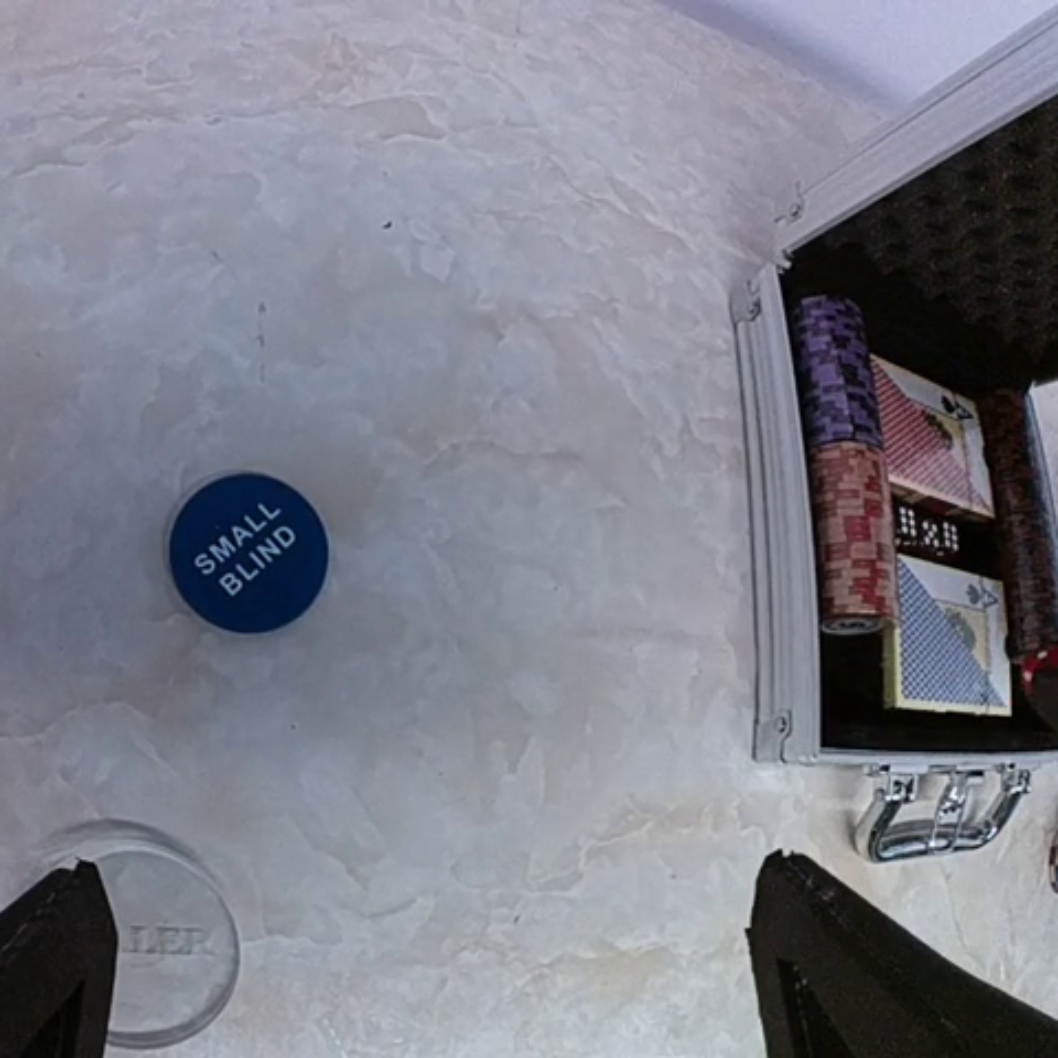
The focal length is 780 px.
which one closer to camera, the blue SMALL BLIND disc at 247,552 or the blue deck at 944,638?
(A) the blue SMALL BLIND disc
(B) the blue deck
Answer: A
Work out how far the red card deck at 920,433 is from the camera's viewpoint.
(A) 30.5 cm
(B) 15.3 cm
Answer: A
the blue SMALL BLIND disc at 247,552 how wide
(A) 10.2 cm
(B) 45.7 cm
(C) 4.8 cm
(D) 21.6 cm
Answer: C
